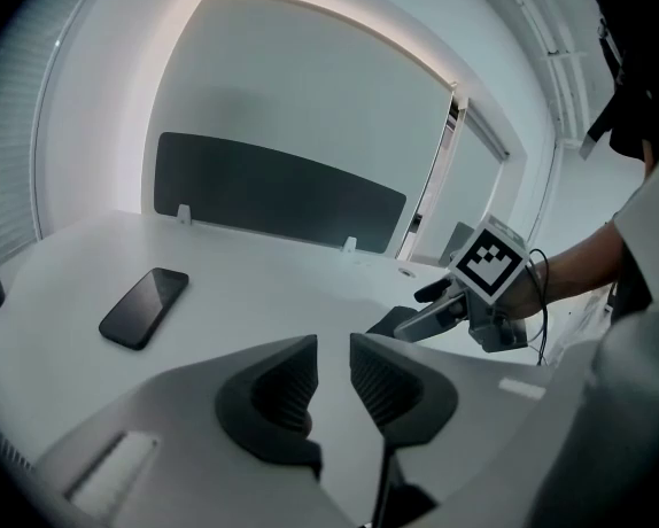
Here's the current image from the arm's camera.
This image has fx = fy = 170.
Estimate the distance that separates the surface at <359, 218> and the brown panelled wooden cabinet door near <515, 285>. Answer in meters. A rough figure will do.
This image doesn't seem to have a brown panelled wooden cabinet door in it.

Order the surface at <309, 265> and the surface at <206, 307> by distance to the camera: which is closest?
Between the surface at <309, 265> and the surface at <206, 307>, the lens is nearest to the surface at <206, 307>.

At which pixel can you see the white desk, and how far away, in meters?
<257, 290>, 0.29 m

